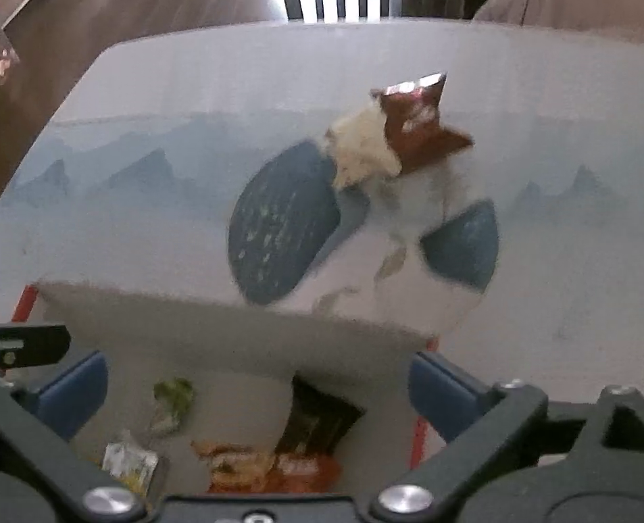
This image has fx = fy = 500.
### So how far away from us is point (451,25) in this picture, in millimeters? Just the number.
585

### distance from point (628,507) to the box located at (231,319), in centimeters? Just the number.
26.7

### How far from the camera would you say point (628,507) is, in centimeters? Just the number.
5.2

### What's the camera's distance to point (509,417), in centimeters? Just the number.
8.0

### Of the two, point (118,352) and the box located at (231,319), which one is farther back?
point (118,352)

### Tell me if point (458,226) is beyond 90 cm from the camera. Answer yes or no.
No.

